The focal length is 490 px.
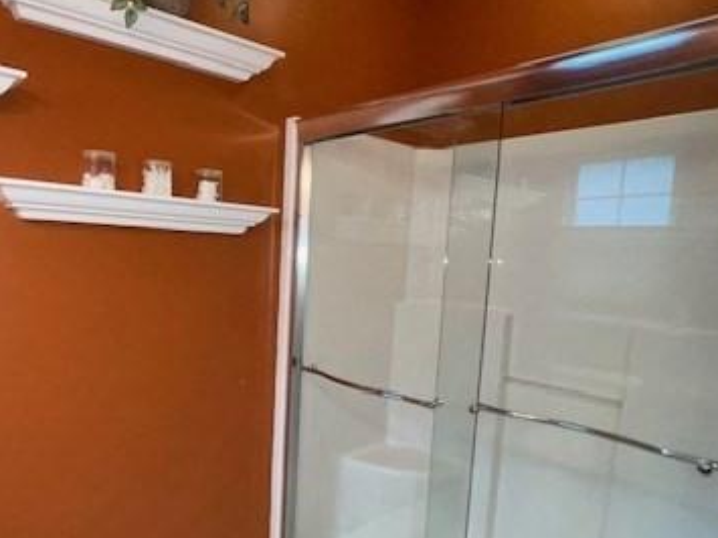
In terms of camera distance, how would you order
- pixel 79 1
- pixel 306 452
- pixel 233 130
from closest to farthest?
pixel 79 1, pixel 233 130, pixel 306 452

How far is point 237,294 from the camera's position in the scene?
1.55 m

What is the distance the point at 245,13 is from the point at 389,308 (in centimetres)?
126

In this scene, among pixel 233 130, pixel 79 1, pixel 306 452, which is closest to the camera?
pixel 79 1

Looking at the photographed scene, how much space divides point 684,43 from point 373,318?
1.29 meters

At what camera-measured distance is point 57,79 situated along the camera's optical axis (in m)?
1.11

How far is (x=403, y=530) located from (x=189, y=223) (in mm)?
1449

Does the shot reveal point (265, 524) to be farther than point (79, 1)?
Yes

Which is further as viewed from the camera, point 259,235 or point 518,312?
point 518,312

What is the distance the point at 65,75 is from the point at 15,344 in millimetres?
676

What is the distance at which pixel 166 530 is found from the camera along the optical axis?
1.39 m

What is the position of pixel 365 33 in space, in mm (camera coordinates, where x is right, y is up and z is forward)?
(-12, 862, 1956)

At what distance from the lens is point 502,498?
1.90 meters

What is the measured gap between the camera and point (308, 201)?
170 centimetres

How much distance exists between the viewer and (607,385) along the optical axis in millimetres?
1784

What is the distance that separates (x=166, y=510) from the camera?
138 centimetres

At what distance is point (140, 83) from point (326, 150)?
659 millimetres

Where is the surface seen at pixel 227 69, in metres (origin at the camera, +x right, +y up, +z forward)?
(-0.39, 0.56, 1.41)

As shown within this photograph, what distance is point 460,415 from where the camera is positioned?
1893 mm

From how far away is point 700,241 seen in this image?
1.68 m

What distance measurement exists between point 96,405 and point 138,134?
0.75 m

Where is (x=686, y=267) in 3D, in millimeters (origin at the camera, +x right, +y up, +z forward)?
(918, -13, 1695)

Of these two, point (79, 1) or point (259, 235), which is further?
point (259, 235)
